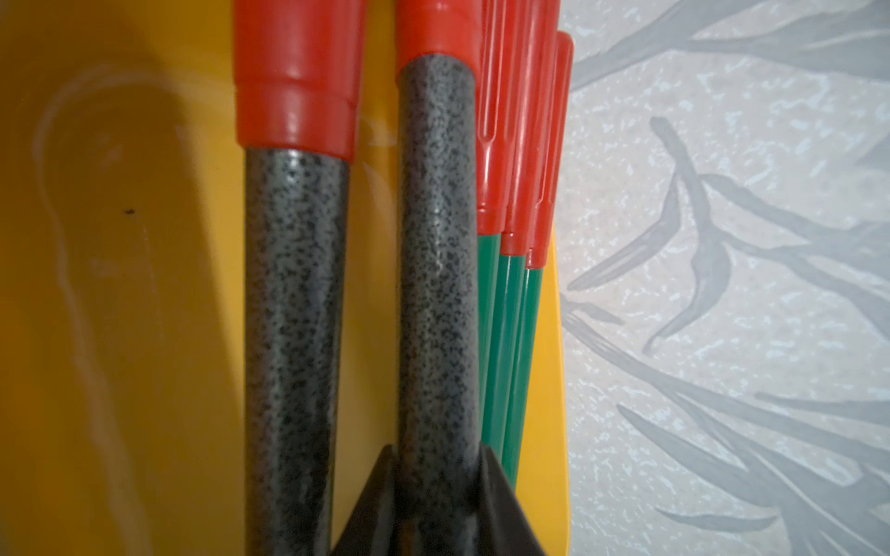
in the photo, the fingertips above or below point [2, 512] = above
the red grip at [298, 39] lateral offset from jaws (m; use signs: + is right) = -0.026
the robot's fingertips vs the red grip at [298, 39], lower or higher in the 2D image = lower
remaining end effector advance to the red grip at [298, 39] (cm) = 0.7
